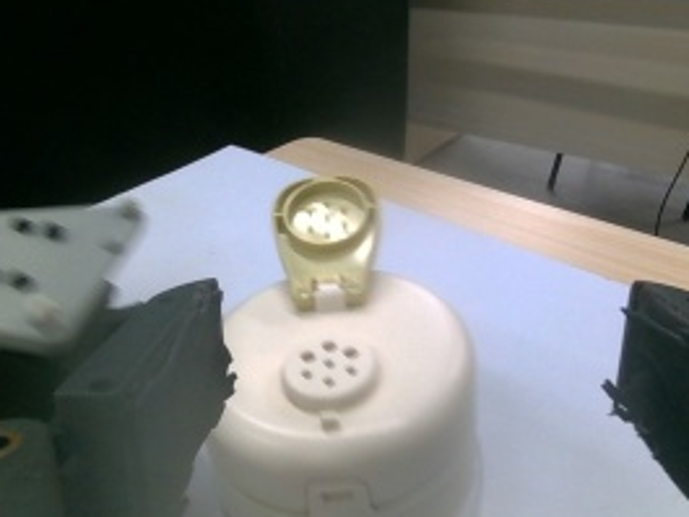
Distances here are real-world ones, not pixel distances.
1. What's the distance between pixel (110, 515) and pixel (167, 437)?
Roughly 0.4 inches in a straight line.
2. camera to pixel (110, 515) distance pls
I'd say 2.6 inches.
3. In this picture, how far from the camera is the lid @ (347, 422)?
5.1 inches.
